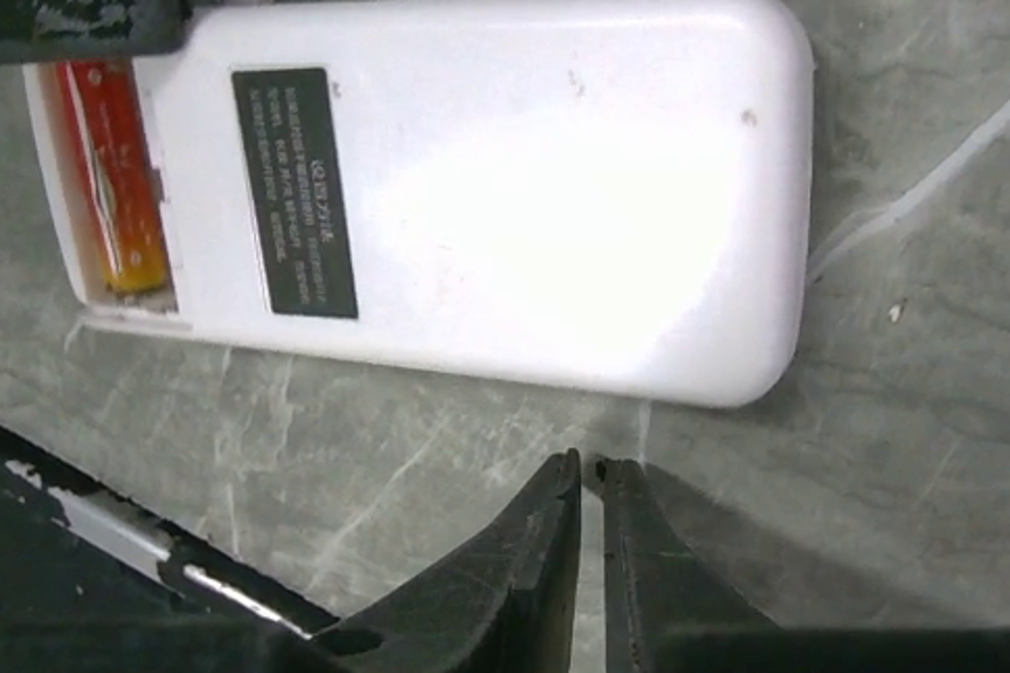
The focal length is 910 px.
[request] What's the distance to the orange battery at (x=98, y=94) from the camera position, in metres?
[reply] Roughly 0.142 m.
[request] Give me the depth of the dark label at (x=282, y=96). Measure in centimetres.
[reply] Roughly 13.0 cm.
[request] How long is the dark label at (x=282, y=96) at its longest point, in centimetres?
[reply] Roughly 3.6 cm.
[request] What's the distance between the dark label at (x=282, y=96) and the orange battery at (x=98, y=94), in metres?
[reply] Roughly 0.036 m.
